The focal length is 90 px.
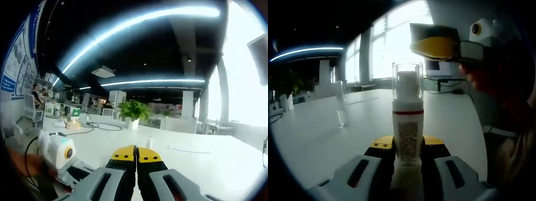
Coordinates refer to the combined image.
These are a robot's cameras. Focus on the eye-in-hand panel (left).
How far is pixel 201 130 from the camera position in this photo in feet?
6.488

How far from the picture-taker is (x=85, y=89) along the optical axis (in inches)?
191.04

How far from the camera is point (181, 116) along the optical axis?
442.4 cm

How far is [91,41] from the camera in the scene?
6.945 ft

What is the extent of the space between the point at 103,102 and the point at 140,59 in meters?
3.107

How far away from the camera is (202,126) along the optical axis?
2.003 m

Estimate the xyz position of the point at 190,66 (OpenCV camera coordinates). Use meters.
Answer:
(1.922, -1.175, 2.558)

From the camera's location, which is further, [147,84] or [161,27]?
[147,84]

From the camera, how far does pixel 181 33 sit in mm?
1447

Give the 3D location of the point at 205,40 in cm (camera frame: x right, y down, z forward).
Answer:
(174.6, -154.3, 137.6)

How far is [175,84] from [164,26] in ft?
11.001

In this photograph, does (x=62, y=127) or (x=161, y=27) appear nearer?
(x=62, y=127)

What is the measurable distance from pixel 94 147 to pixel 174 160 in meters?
0.383

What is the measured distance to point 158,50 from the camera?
228.2 centimetres

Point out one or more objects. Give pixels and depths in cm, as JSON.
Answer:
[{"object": "small bottle", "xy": [148, 142], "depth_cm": 29.8}, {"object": "potted plant", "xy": [132, 111], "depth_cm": 89.9}]

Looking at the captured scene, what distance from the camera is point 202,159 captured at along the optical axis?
283mm

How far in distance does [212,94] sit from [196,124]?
9.022 feet

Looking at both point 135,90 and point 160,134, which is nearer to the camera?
point 160,134
